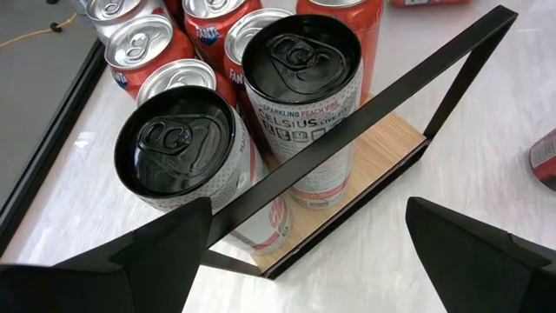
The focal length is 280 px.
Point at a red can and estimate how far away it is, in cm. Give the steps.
Position in the image: (148, 43)
Edges: (112, 73), (174, 28)
Span in pixels = √((174 − 112)² + (73 − 28)²) = 77 px
True span ≈ 5.6 cm
Depth = focal length × true span / span in pixels = 280 × 5.6 / 77 = 20.4 cm
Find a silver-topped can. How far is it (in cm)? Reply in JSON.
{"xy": [109, 12], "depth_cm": 22.9}
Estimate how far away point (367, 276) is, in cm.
26.1
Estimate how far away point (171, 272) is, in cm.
7.7
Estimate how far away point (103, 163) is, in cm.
37.0
